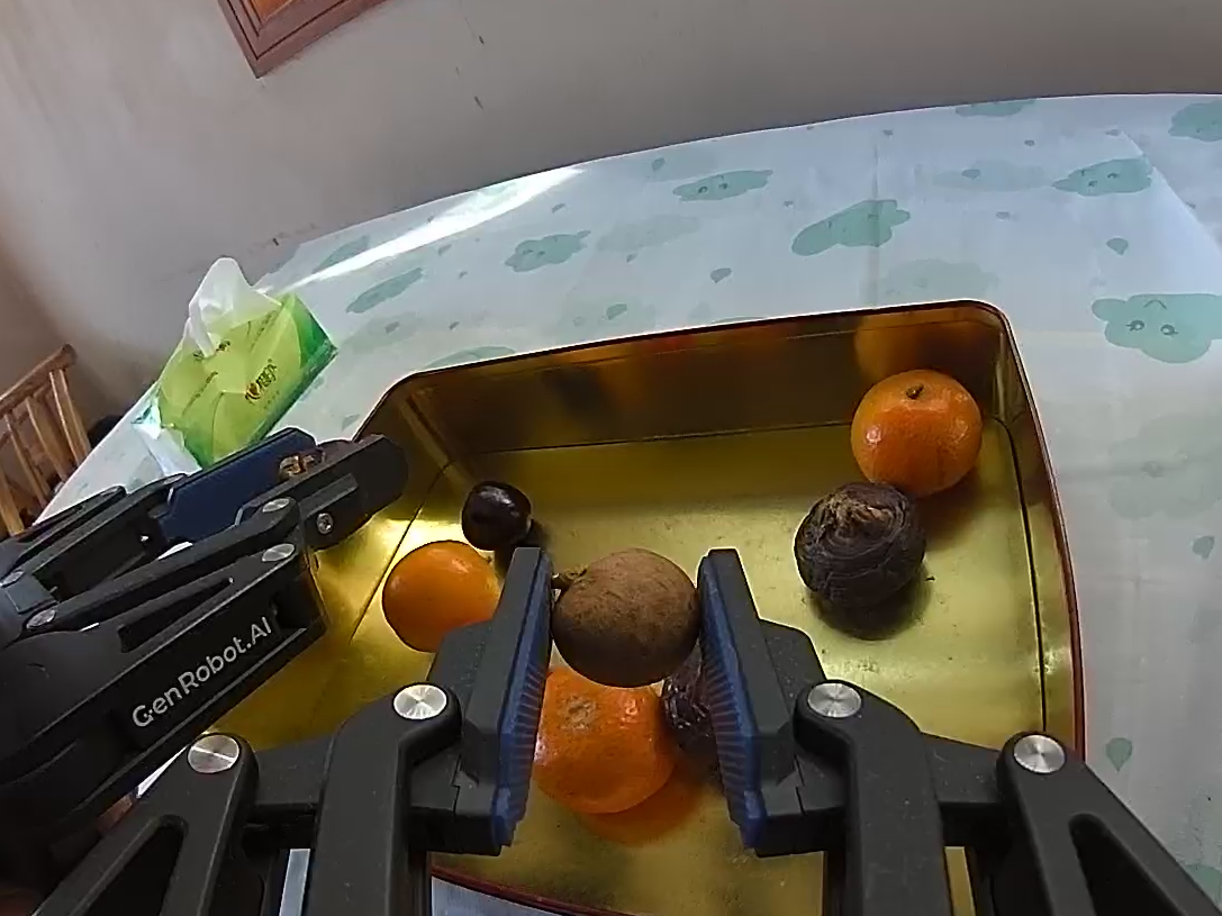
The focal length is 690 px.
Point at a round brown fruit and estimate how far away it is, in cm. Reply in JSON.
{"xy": [624, 615], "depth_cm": 10.8}
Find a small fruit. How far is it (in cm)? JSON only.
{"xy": [917, 423], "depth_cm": 19.0}
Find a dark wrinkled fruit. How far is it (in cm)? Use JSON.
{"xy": [861, 540], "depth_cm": 17.5}
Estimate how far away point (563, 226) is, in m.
0.479
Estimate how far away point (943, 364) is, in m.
0.206
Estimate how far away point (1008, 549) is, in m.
0.178
